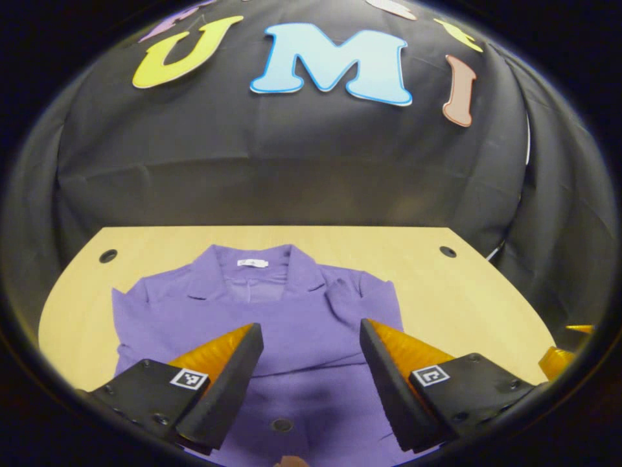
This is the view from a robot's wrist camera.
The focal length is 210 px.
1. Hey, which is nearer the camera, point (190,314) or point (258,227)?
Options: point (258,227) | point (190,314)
point (190,314)
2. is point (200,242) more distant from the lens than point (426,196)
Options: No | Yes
No
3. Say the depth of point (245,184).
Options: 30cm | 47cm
47cm
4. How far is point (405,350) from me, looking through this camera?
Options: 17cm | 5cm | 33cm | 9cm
9cm
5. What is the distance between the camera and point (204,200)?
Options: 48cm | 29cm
48cm
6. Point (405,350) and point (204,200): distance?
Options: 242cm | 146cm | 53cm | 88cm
53cm
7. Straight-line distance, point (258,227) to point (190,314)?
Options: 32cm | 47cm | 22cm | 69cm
32cm
